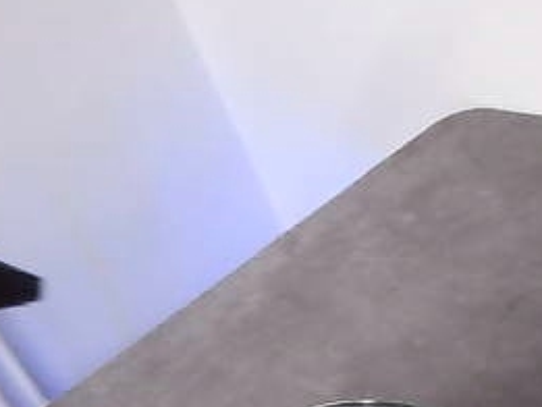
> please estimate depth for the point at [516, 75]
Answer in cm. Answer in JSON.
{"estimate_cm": 104.6}
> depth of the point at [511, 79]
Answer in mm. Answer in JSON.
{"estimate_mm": 1054}
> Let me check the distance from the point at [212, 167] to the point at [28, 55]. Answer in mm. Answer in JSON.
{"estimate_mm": 373}
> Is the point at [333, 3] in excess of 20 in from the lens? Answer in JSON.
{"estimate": true}
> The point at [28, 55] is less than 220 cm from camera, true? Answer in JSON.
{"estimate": true}
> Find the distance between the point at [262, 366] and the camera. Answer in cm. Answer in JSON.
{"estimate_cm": 84.3}
